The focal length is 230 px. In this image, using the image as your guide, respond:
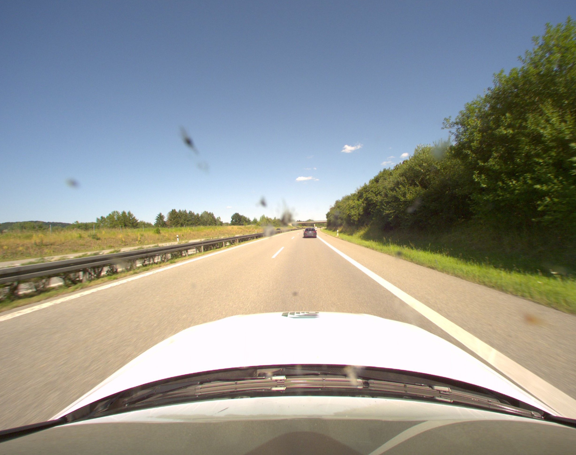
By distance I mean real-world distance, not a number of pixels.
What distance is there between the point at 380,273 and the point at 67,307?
24.9 ft

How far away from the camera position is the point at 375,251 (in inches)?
538

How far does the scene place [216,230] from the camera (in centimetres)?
6384

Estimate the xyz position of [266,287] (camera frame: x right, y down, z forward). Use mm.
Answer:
(-531, 1488, 5800)

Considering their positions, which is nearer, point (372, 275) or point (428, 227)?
point (372, 275)

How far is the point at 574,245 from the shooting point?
679 centimetres

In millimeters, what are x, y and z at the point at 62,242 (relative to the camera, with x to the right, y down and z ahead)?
(-22487, 1474, 23773)

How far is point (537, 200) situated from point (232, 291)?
10684 millimetres

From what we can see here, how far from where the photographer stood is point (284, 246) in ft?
58.5

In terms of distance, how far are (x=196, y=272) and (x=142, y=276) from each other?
5.30 ft

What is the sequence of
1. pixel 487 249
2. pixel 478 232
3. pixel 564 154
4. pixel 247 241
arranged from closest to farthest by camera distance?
pixel 564 154, pixel 487 249, pixel 478 232, pixel 247 241

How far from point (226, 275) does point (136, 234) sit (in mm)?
35719

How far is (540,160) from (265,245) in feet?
52.9

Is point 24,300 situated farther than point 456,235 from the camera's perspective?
No

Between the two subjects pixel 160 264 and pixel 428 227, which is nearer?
pixel 160 264

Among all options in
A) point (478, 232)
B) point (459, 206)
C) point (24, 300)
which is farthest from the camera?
point (459, 206)

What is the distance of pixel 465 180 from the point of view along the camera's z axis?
1080cm

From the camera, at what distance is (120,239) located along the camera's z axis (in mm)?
30367

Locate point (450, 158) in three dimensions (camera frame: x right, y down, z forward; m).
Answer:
(7.75, -3.23, 10.48)

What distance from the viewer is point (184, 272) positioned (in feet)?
25.8

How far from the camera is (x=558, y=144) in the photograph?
7804 millimetres

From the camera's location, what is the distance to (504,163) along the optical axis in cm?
888

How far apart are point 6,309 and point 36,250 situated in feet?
76.6
